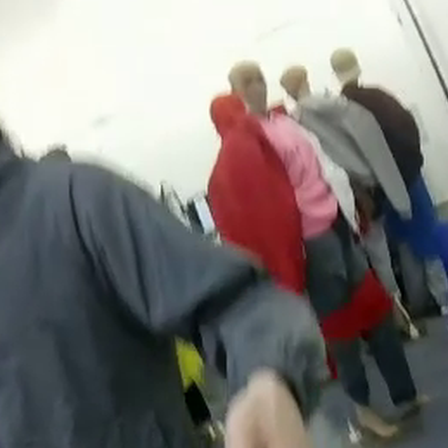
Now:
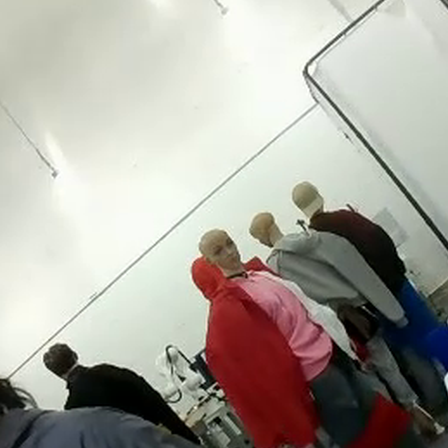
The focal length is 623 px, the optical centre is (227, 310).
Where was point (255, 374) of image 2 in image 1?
[253, 216]
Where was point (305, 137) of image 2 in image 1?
[353, 14]
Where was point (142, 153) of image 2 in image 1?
out of view
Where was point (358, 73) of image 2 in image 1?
out of view
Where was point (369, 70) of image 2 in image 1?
out of view
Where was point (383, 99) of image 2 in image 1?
out of view
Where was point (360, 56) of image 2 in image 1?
out of view
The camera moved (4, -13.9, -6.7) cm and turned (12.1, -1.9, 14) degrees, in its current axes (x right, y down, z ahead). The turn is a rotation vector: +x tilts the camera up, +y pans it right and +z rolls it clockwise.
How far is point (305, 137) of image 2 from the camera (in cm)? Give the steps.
Same point in image 1: (353, 14)
Lens distortion: too large to triangulate
Depth by eye: about 508.6 cm
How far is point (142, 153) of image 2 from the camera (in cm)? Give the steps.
Same point in image 1: out of view, so can't triangulate
Depth by eye: about 523.1 cm
